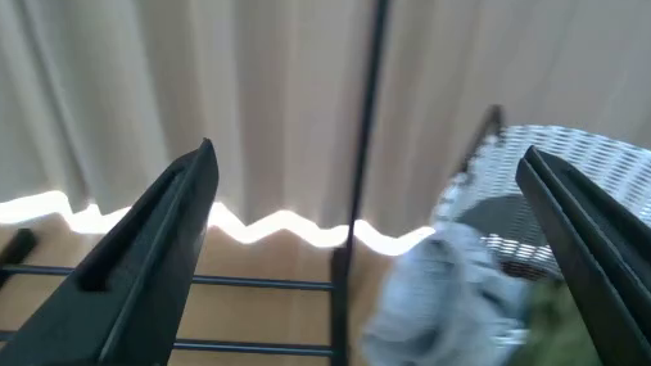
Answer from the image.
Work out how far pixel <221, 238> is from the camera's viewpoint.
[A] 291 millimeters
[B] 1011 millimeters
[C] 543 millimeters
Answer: [B] 1011 millimeters
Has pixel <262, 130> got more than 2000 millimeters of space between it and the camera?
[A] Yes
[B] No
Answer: [B] No
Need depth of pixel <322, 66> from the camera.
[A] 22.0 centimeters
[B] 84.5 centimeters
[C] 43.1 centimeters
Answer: [B] 84.5 centimeters
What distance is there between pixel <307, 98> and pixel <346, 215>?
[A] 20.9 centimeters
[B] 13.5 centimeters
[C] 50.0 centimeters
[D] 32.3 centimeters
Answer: [D] 32.3 centimeters
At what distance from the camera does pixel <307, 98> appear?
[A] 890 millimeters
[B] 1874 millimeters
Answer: [A] 890 millimeters
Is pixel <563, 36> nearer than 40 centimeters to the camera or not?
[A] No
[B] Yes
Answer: [A] No
